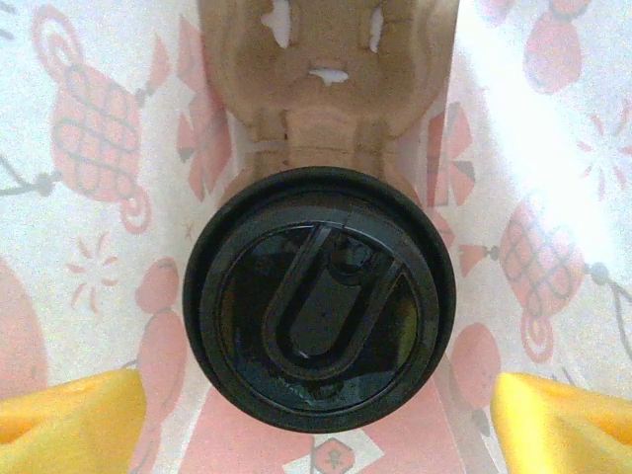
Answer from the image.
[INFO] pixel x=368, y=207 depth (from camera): 109 mm.
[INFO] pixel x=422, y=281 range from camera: 108 mm.
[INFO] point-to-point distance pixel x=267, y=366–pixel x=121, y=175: 69 mm.
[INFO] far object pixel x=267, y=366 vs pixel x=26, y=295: Pixel x=267, y=366.
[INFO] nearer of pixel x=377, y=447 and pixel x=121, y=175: Pixel x=121, y=175.
